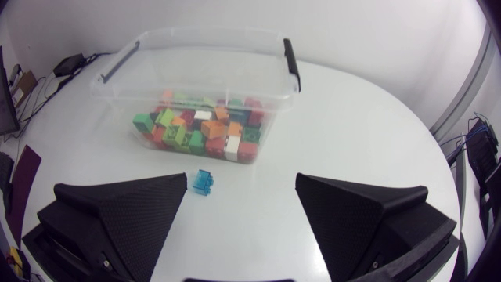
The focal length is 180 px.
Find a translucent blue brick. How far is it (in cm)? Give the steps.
Position in the image: (204, 181)
Edges: (199, 194), (207, 171)
Size in the image = √((207 − 199)² + (194 − 171)²) = 24 px
Actual size ≈ 3.8 cm
Depth = focal length × actual size / size in the image = 180 × 3.8 / 24 = 28.5 cm
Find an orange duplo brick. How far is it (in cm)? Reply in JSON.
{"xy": [213, 126], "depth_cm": 23.0}
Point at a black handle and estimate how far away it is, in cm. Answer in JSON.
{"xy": [290, 52], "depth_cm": 21.9}
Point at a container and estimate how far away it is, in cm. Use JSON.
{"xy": [176, 86], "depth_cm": 16.6}
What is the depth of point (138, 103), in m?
0.204
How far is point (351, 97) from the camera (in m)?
0.459
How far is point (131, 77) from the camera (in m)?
0.272
